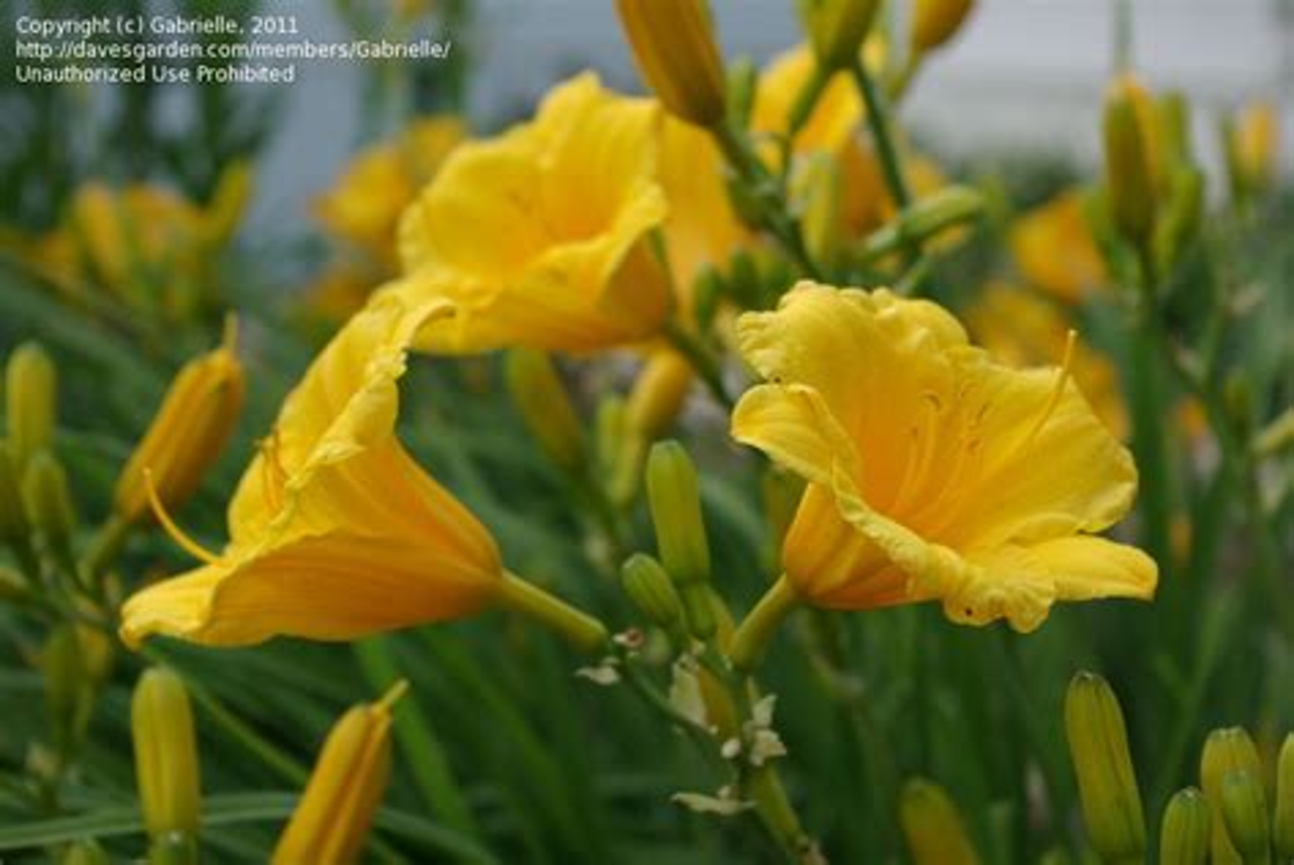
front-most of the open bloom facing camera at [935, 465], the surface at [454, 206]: The open bloom facing camera at [935, 465].
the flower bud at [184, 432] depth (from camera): 54.0 centimetres.
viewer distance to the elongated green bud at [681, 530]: 46.5 centimetres.
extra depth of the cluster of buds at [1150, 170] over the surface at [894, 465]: 13.9 centimetres.
